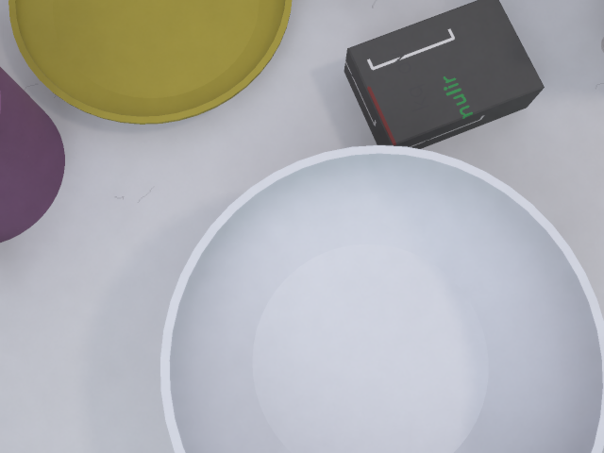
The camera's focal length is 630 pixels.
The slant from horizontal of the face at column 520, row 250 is 70 degrees.
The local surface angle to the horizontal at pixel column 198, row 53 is 0 degrees.
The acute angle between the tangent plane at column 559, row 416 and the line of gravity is 21 degrees.
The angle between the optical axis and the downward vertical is 12 degrees.
